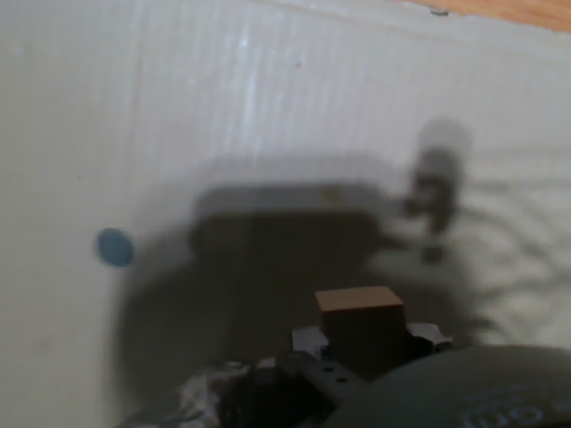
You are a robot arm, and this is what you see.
Judging by eye, the surface at <116, 140> is 28.4 cm from the camera.
From the lens, the surface at <189, 37> is about 27.8 cm away.
From the lens, the surface at <63, 141> is about 28.2 cm away.
The direct distance between the surface at <102, 105> and the surface at <461, 334> works out to 23.5 cm.
The depth of the surface at <102, 105> is 28.0 cm.
The estimated depth of the surface at <461, 334> from the camera is 31.7 cm.
The camera sees the surface at <563, 229> at a depth of 31.0 cm.
Between the surface at <563, 229> and the surface at <17, 408>, the distance is 32.3 cm.
